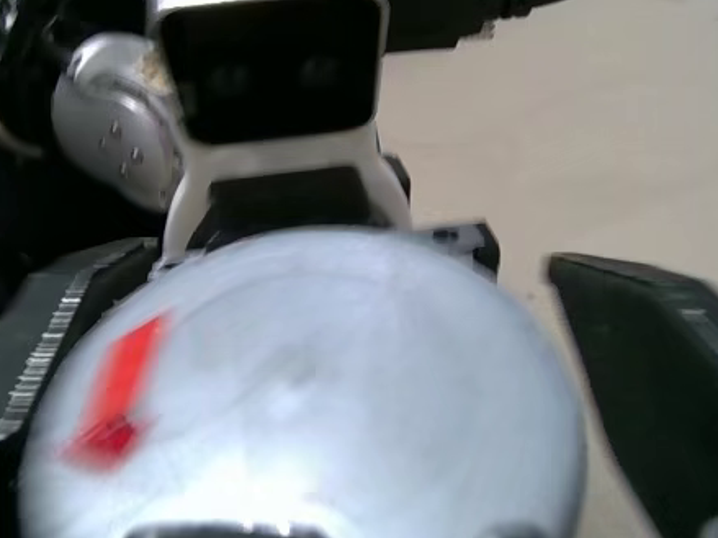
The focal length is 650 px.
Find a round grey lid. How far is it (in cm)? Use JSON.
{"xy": [316, 417], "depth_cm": 6.2}
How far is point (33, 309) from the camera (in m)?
0.069
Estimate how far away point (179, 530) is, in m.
0.050
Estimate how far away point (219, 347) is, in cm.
6.8
